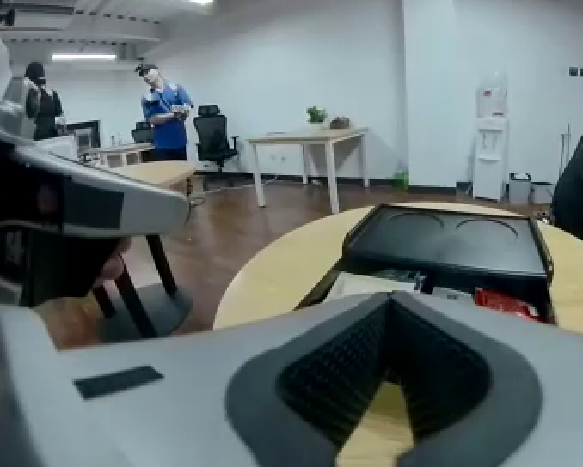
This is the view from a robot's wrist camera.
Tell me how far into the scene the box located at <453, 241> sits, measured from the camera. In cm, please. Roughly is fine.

28 cm

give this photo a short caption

gripper view of an office room

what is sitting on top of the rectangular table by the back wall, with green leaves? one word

plant

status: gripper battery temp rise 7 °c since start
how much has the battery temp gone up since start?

7 °c

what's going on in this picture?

a grey gripper is held near a round wooden table with an open black case on it, while people stand in the background of a white-walled office.

